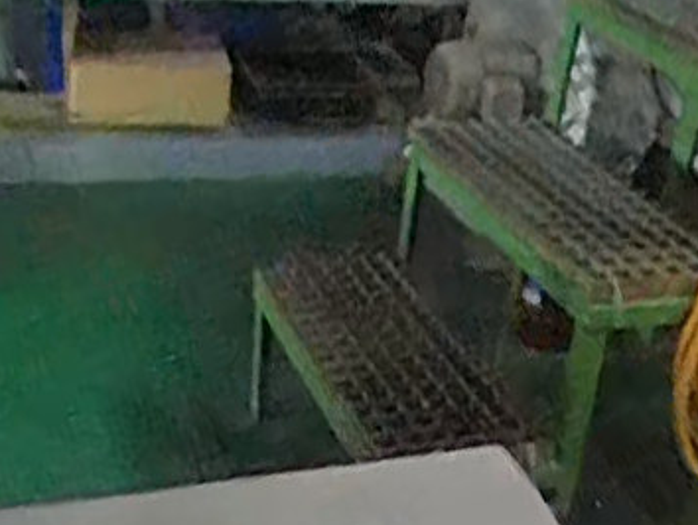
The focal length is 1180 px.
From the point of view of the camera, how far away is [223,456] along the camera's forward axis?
98.67 inches

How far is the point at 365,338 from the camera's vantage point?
2.470m

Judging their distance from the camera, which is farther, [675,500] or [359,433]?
[359,433]

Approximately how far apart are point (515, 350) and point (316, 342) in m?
0.632

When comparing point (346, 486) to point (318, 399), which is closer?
point (346, 486)

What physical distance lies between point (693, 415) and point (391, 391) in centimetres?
102.3

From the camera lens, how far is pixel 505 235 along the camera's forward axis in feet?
9.007

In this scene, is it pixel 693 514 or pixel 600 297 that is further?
pixel 693 514

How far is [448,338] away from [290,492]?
1.755 metres

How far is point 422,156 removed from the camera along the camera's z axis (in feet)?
8.320

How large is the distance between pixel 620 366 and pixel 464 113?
39.44 inches

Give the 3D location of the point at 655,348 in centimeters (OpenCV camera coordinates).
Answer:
(46.8, 13.1, 178.6)

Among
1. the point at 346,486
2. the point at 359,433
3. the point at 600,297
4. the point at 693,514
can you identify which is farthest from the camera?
the point at 359,433

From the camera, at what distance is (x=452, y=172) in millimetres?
2541

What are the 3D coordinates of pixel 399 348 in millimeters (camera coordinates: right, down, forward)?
(109, 186, 2561)

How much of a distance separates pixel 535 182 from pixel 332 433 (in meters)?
0.767

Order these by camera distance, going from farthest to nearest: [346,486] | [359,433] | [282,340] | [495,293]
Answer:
[495,293]
[359,433]
[282,340]
[346,486]

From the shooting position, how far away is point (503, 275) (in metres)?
2.752

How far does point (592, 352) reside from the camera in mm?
1663

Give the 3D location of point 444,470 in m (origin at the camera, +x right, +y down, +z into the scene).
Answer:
(0.081, 0.176, 0.996)

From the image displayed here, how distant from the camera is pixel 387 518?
98.1 cm

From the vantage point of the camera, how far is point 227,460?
2.511m

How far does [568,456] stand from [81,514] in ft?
3.265
